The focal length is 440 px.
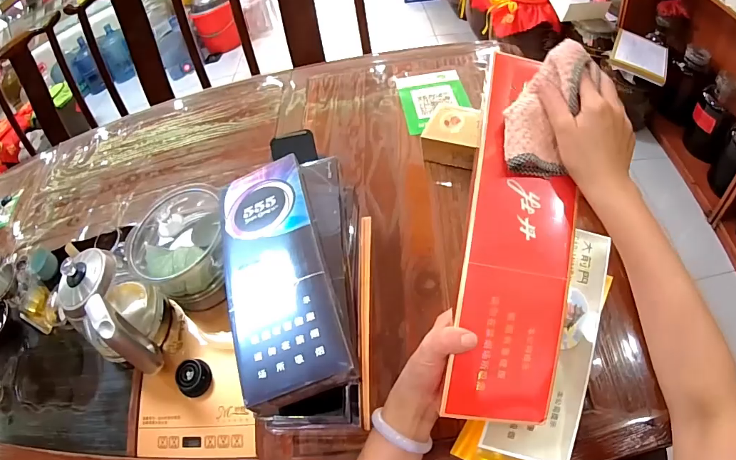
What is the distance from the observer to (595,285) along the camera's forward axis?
1.390 feet

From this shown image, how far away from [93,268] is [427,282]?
44.7 cm

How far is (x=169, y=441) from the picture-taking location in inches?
19.36

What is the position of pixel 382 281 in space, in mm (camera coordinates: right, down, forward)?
(18, 66, 555)

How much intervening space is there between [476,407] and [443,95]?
1.909 ft

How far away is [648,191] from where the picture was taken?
159.3cm

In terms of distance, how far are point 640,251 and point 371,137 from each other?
19.52 inches

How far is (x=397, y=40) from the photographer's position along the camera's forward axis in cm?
212.9

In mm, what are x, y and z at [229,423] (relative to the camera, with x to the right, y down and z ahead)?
(-181, 237, 495)

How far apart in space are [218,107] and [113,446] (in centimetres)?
67.5

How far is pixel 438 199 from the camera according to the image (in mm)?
614

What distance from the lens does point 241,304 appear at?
0.41 metres

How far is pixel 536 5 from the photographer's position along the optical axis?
1554 millimetres

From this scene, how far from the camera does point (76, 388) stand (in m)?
0.58

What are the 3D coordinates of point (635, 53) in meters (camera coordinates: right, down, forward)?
(0.947, -0.679, 1.291)

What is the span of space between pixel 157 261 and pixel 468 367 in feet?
1.46

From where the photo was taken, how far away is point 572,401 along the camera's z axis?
0.35 metres

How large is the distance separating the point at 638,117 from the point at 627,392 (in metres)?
1.45
